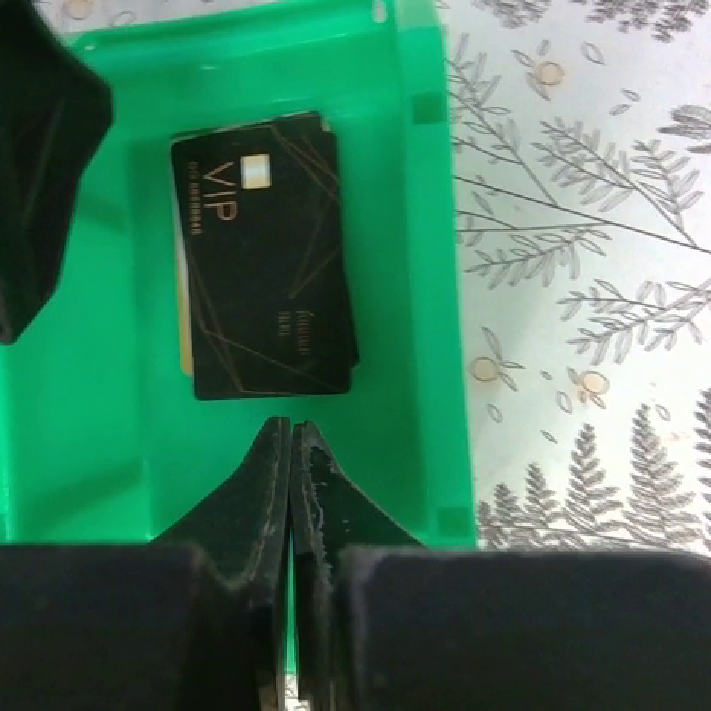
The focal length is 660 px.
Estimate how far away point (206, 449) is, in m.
0.228
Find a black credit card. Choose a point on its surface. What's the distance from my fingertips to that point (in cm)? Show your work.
Where the fingertips would meet: at (292, 433), depth ≈ 14.9 cm
Black credit card: at (255, 173), depth ≈ 22.0 cm
Ahead = object depth - fingertip depth = 22.0 - 14.9 = 7.1 cm
Right of the fingertips ≈ -1.3 cm
Down from the fingertips ≈ -7.8 cm
Distance = √(ahead² + right² + down²) = √(7.1² + (-1.3)² + (-7.8)²) = 10.6 cm
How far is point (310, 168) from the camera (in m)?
0.216
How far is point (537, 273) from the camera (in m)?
0.212
